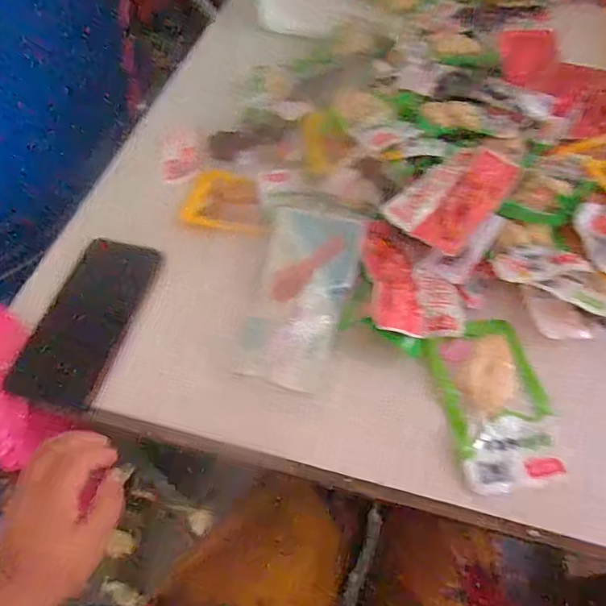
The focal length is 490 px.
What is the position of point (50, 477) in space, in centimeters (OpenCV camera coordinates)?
(-17.1, 11.8, 33.2)

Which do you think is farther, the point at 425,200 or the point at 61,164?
the point at 61,164

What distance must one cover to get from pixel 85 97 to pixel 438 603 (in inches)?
31.78

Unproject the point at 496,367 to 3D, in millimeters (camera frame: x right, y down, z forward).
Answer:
(159, 53, 403)

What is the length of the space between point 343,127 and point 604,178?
0.847ft

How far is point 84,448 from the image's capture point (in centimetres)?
34.5

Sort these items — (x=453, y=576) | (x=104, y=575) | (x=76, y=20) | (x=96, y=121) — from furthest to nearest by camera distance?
(x=96, y=121) → (x=76, y=20) → (x=453, y=576) → (x=104, y=575)

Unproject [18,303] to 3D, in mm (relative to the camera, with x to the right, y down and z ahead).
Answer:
(-253, 0, 435)

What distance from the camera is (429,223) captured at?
44.4 cm

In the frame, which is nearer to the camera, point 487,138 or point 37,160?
point 487,138

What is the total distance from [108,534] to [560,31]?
705mm

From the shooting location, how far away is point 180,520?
1.235 ft

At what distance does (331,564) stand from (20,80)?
0.727m

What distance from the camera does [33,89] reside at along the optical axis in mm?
701

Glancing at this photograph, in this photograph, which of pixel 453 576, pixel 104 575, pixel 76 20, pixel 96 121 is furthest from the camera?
pixel 96 121

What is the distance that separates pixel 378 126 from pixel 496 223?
0.154 m

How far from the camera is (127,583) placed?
1.135 feet

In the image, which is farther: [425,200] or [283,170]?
[283,170]

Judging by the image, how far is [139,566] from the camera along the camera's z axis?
0.354m

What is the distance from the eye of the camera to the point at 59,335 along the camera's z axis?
416 mm

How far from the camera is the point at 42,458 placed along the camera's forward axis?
0.332m

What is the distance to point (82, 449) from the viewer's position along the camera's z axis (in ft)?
1.130

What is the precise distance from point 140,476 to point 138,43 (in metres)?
0.716
